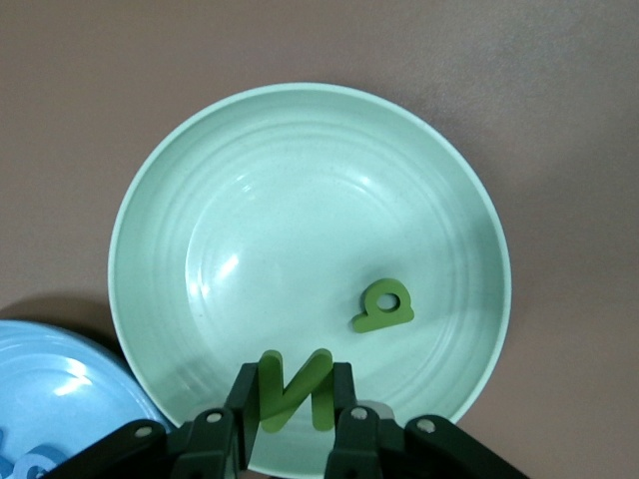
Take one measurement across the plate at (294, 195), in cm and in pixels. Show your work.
Real size ≈ 19.2 cm
Edge pixels: (109, 254), (506, 252)
Size in the image = sqrt((506 - 109)^2 + (254 - 252)^2) = 397 px
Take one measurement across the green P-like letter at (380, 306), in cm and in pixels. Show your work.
Real size ≈ 2.3 cm
Edge pixels: (374, 283), (385, 326)
Size in the image = sqrt((385 - 374)^2 + (326 - 283)^2) = 44 px
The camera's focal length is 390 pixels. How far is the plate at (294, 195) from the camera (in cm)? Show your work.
Depth = focal length * real size / size in the image = 390 * 19.2 / 397 = 18.9 cm
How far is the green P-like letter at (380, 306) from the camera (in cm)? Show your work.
Depth = focal length * real size / size in the image = 390 * 2.3 / 44 = 20.4 cm
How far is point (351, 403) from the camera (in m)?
0.12
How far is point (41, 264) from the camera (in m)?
0.23
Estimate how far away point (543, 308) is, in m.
0.20
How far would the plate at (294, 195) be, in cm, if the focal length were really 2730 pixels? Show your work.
Depth = focal length * real size / size in the image = 2730 * 19.2 / 397 = 132.0 cm
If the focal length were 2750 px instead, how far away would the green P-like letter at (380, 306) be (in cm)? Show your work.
Depth = focal length * real size / size in the image = 2750 * 2.3 / 44 = 143.7 cm
